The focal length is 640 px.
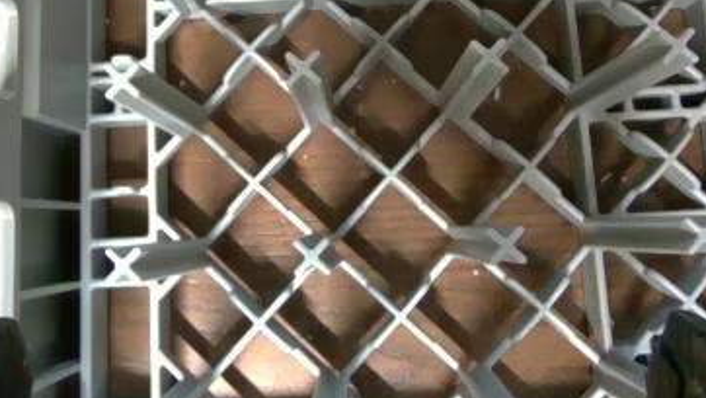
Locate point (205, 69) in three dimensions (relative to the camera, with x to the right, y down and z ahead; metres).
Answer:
(-0.063, -0.055, 0.264)

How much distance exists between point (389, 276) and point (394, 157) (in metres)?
0.048

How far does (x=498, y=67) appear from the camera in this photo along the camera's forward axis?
0.569ft

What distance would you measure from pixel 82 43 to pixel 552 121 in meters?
0.192

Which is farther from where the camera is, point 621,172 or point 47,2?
point 621,172

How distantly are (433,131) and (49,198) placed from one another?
5.84 inches

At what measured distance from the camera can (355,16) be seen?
258 mm

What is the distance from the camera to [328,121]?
0.784 feet

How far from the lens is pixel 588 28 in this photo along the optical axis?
258 millimetres

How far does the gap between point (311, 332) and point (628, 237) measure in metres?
0.124

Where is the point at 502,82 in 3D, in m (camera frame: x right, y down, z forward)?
(0.060, -0.047, 0.256)

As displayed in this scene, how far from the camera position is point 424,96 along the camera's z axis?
0.255 metres

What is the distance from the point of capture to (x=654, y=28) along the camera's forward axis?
0.246m

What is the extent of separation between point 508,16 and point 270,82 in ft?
0.336

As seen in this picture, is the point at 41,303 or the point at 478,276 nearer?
the point at 41,303

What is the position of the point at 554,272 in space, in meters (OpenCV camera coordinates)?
(0.078, 0.028, 0.252)

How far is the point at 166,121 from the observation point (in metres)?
0.217

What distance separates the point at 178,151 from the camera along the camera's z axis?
0.262 meters

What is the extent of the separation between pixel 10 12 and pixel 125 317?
0.124 meters

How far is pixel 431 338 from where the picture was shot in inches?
9.69

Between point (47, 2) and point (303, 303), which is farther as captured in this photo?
point (303, 303)
